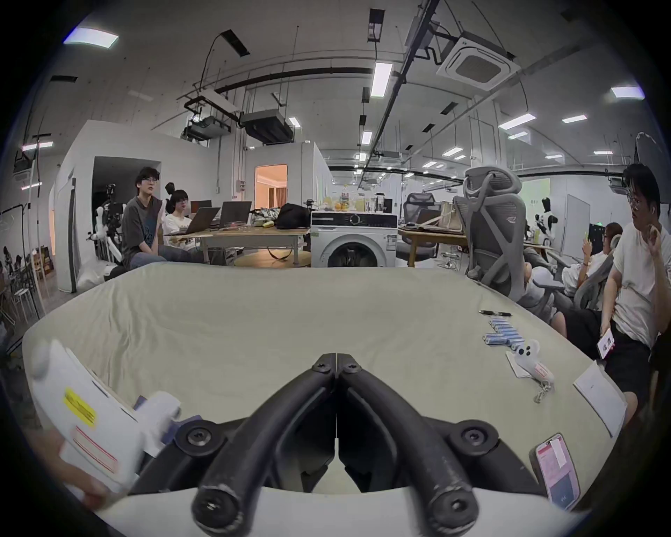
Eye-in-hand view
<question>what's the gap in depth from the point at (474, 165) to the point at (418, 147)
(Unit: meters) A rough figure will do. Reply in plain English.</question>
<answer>Depth difference is 2.5 meters.</answer>
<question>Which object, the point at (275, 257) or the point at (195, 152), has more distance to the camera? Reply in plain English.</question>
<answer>The point at (195, 152) is deeper.</answer>
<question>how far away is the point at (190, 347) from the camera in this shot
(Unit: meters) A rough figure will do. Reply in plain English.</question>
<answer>Approximately 0.3 meters.</answer>
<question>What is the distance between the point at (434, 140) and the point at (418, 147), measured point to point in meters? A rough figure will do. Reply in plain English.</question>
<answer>It's about 0.8 meters.</answer>
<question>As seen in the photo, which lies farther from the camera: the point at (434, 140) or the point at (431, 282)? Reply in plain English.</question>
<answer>That would be the point at (434, 140).</answer>
